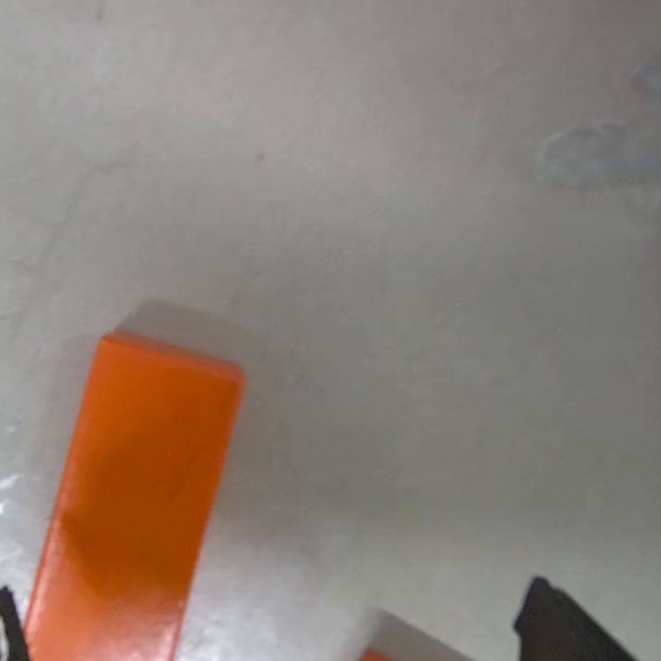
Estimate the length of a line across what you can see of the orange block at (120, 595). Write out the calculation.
Actual span ≈ 2.8 cm
Opposite edges: (37, 574), (184, 612)
Span in pixels = sqrt((184 - 37)^2 + (612 - 574)^2) = 152 px
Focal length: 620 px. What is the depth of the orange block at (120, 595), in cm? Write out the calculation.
Distance = focal length * actual span / span in pixels = 620 * 2.8 / 152 = 11.4 cm
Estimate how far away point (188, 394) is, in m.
0.116
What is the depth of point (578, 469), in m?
0.135
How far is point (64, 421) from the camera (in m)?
0.130
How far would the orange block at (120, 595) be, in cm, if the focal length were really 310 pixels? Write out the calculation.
Distance = focal length * actual span / span in pixels = 310 * 2.8 / 152 = 5.7 cm
